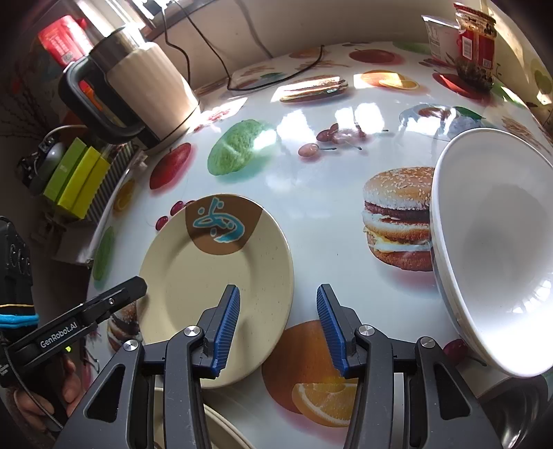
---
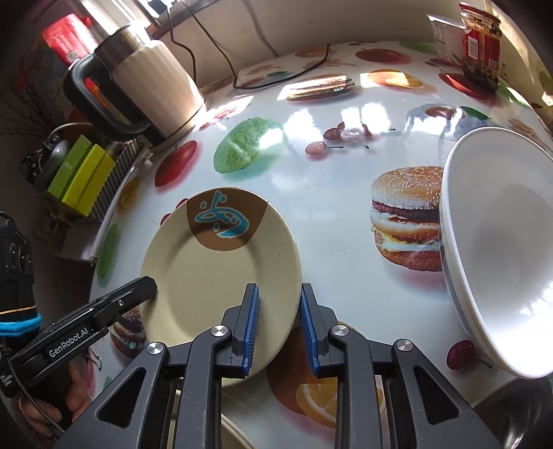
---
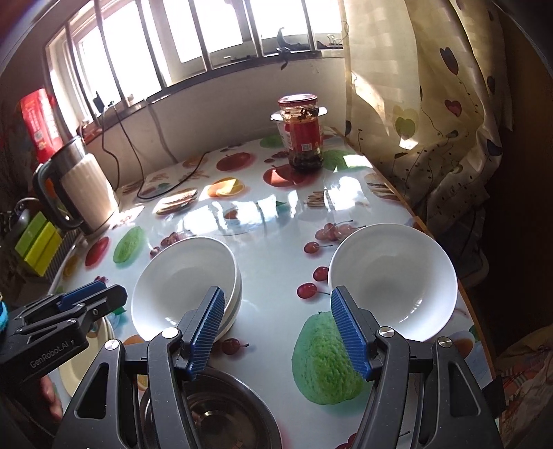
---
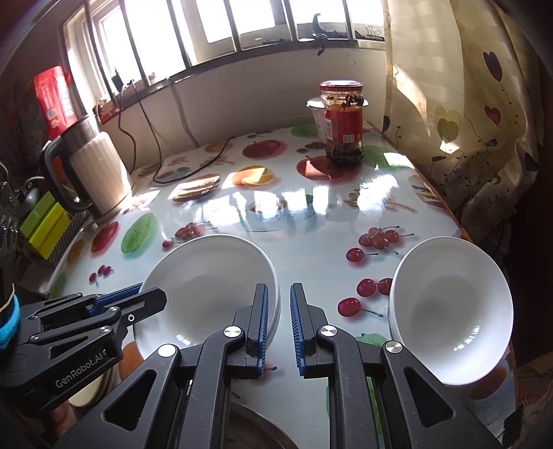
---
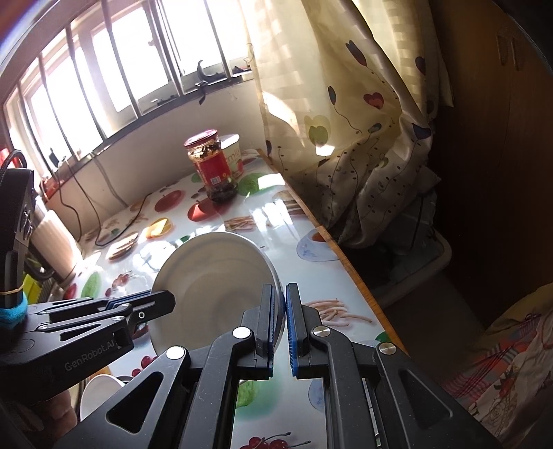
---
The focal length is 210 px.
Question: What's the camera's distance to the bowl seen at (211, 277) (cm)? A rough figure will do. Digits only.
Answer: 16

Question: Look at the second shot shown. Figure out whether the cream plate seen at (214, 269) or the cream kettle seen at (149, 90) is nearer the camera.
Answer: cream plate

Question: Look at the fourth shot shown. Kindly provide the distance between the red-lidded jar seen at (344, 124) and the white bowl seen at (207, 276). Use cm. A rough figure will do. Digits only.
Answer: 27

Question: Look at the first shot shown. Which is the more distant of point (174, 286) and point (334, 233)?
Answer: point (174, 286)

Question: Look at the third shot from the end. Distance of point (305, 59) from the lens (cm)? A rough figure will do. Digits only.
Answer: 41

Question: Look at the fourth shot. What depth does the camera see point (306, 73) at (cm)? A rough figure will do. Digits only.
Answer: 40

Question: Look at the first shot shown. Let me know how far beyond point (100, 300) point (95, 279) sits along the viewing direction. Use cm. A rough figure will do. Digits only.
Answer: 13

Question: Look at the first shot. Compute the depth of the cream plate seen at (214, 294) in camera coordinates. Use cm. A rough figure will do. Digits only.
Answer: 14

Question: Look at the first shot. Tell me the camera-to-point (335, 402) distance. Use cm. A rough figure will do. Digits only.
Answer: 9

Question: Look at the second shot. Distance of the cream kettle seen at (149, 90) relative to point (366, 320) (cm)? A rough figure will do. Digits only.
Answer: 37

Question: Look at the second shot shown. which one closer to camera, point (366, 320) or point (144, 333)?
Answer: point (366, 320)

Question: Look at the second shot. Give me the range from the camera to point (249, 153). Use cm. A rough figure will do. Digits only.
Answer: 21

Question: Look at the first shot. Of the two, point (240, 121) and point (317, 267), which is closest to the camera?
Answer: point (317, 267)

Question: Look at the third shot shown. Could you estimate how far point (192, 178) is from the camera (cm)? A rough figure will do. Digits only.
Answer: 45

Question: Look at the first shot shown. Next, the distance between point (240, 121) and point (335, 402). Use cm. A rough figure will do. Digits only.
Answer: 30

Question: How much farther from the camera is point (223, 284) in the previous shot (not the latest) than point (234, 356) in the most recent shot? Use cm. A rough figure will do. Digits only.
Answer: 10

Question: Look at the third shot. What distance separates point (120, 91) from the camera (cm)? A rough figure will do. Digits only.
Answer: 39

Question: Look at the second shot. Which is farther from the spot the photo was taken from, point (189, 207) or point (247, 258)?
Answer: point (189, 207)

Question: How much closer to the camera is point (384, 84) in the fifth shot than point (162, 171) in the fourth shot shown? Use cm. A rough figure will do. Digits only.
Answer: 15

